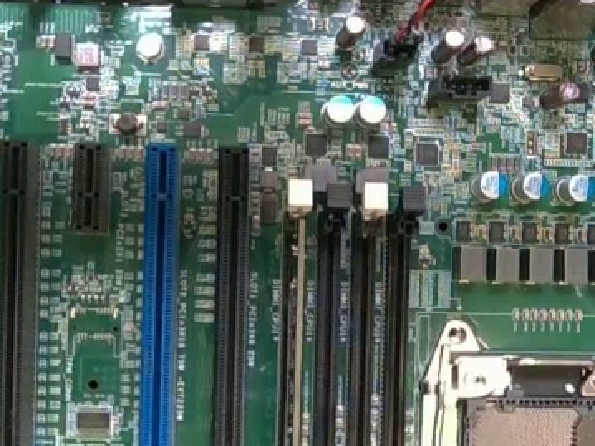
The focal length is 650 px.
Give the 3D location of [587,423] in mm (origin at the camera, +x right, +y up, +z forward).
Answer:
(88, -61, 201)

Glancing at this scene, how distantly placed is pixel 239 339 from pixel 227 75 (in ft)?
0.26

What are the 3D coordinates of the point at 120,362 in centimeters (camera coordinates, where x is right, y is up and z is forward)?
(-5.3, -4.1, 19.0)

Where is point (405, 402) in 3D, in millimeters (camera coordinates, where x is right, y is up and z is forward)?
(32, -54, 196)

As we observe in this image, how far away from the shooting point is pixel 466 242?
20.2 centimetres

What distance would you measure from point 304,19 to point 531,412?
138 mm

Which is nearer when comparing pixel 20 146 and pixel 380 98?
pixel 20 146

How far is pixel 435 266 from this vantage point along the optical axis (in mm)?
201

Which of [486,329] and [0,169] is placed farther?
[486,329]

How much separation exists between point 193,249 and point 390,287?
60mm

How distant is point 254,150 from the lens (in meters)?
0.20

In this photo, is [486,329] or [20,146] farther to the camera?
[486,329]

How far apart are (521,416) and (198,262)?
0.356 ft

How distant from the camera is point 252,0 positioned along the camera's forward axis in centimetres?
19.5

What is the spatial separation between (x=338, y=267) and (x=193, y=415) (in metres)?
0.06

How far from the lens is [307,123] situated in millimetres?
199

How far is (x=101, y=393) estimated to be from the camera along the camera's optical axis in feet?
0.62

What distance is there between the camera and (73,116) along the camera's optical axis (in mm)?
192

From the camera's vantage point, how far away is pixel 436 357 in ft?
0.65

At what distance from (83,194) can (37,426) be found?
0.07 meters

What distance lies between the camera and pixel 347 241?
19.6 centimetres
